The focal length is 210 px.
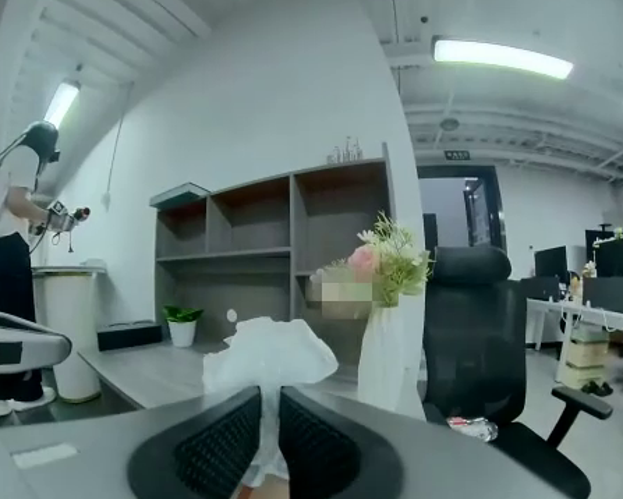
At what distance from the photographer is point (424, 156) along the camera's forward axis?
2661 mm

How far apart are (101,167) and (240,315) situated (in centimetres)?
199.7

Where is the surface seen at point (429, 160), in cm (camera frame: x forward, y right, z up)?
(272.4, 161.0, 121.5)

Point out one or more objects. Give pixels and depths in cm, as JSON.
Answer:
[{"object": "crumpled white paper wad", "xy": [269, 351], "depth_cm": 10.1}]

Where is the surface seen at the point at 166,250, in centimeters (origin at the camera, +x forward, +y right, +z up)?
(78.0, -61.6, 1.5)

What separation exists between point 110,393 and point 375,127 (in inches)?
49.92

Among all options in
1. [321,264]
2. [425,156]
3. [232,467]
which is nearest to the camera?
[232,467]

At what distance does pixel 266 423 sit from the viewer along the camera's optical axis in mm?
89

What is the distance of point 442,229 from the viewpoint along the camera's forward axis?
3103 mm

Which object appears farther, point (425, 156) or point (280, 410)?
point (425, 156)

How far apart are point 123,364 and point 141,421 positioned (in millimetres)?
642

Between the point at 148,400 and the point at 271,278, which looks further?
the point at 271,278

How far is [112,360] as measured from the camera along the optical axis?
0.400m

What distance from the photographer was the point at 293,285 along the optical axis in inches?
21.35

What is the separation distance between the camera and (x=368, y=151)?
0.653 metres

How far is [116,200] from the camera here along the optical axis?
112.6cm

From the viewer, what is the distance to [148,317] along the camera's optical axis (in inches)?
34.20

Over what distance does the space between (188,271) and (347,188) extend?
2.323 ft
